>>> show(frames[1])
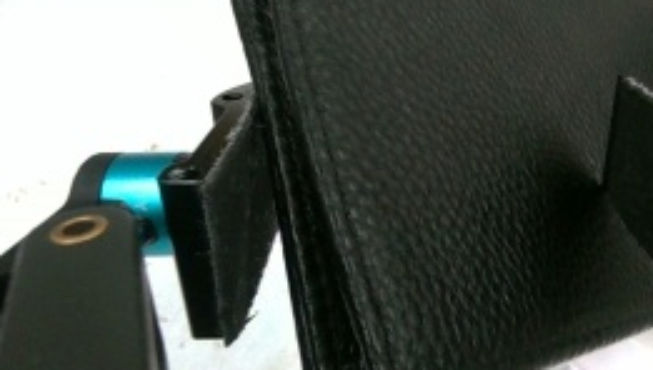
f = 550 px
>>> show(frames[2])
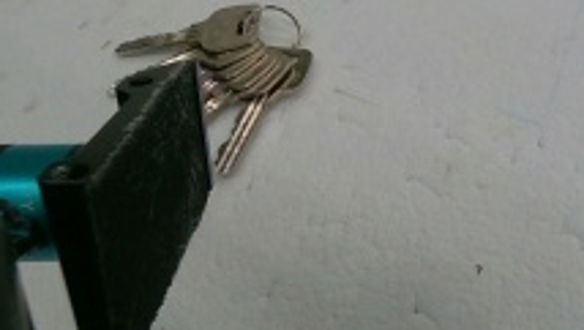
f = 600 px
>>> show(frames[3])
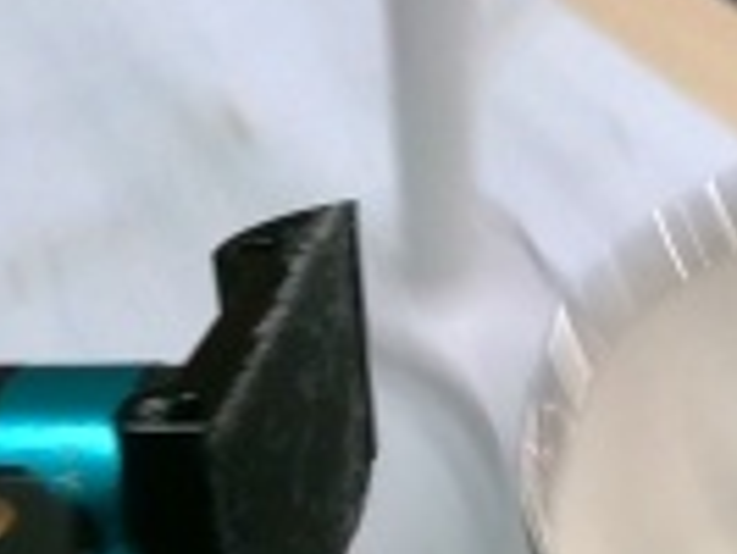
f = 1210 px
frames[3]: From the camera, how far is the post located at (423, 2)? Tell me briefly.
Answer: Around 0.267 meters.
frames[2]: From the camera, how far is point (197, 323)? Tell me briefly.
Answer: Looks like 0.155 meters.
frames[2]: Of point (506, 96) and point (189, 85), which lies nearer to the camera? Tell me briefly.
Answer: It looks like point (189, 85) is nearer.
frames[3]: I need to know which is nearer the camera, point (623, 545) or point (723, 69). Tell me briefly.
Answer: point (623, 545)
